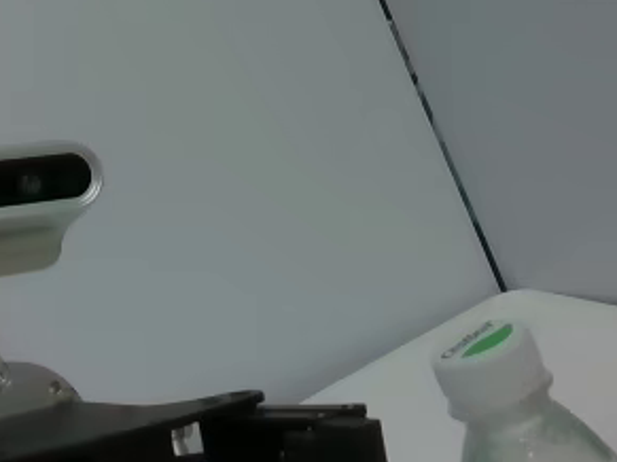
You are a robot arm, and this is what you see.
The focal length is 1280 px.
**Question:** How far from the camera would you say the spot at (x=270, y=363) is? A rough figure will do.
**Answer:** That's 37 in.

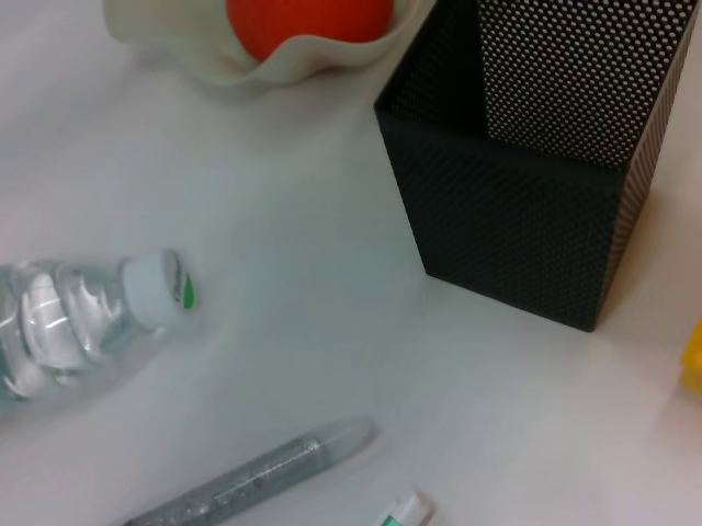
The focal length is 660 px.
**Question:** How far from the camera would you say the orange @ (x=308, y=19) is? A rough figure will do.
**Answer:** That's 12 in.

